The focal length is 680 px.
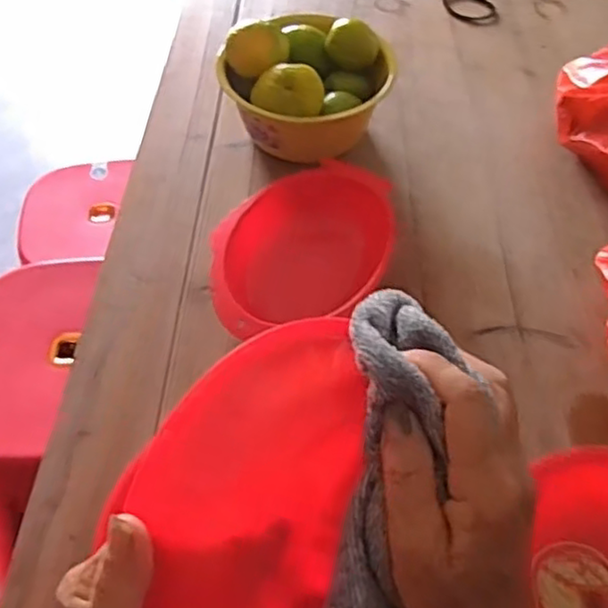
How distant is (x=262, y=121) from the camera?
663mm

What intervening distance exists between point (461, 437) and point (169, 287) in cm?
38.6

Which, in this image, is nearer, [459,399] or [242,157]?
[459,399]

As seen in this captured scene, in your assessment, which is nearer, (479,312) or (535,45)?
(479,312)

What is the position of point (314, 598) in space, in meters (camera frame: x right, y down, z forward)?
(0.004, 0.120, 0.306)

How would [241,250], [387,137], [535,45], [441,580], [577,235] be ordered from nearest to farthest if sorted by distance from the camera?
[441,580], [241,250], [577,235], [387,137], [535,45]

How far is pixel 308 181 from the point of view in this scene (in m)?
0.626

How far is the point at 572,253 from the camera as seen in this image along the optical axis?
0.648m

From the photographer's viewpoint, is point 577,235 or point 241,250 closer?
point 241,250

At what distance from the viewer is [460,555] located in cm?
28.5

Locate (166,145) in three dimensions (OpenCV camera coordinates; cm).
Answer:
(-15.3, -17.6, 73.0)

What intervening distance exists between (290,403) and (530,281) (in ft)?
1.314

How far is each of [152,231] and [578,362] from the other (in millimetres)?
399

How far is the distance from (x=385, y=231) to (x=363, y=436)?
12.46 inches

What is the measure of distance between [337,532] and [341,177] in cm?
38.3

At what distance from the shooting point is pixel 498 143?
72.6 cm

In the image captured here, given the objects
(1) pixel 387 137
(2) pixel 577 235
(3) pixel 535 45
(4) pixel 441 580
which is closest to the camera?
(4) pixel 441 580

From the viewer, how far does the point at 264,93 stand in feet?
2.145

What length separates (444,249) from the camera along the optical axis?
65.6 cm

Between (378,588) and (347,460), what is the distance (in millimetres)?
51

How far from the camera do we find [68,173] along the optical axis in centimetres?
122.6

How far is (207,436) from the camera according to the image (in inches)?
11.59

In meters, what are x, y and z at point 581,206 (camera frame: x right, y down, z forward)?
(0.277, -0.099, 0.683)
